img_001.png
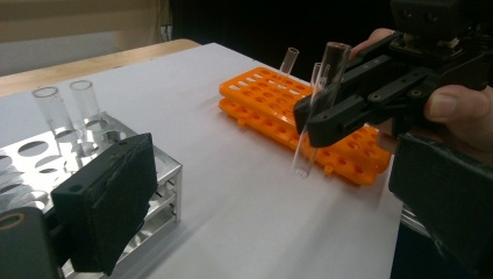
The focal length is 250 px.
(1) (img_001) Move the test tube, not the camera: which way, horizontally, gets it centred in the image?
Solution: Right
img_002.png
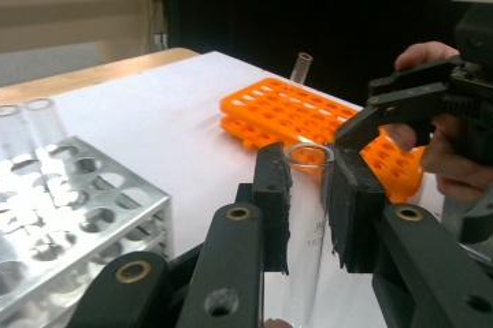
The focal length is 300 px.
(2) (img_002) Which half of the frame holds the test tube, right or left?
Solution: Left
